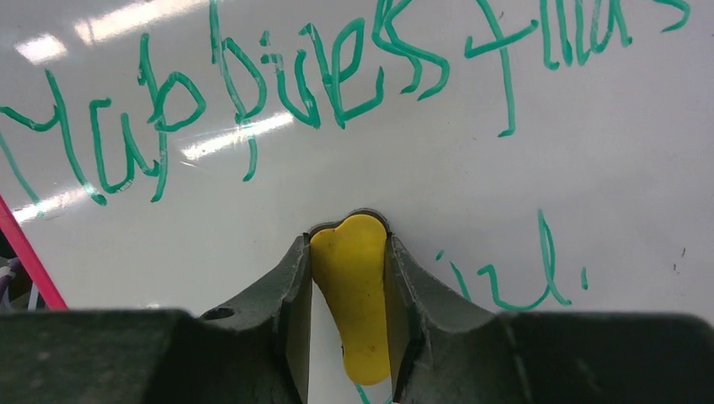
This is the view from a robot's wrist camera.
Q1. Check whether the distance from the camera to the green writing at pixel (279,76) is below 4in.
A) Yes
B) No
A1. B

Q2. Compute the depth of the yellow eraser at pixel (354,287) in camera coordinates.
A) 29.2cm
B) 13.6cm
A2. B

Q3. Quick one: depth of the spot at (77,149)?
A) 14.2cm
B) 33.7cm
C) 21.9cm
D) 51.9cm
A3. A

